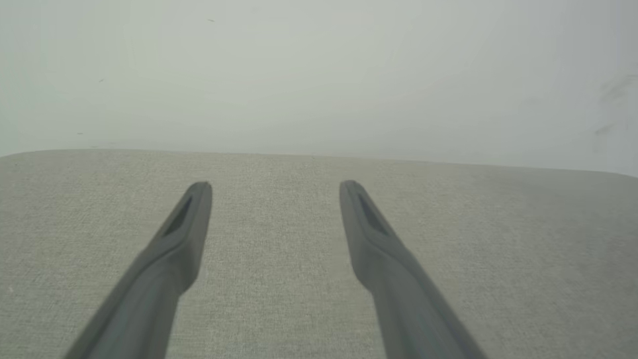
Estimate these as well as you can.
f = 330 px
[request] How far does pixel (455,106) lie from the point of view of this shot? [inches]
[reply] 27.3 inches.
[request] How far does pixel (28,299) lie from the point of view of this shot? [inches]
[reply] 8.6 inches.
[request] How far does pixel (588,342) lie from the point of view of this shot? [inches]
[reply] 10.2 inches.
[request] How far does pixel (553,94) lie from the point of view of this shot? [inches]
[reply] 27.8 inches.
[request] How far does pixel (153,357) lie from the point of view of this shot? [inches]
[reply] 2.4 inches.
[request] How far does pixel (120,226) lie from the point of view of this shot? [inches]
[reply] 11.7 inches.
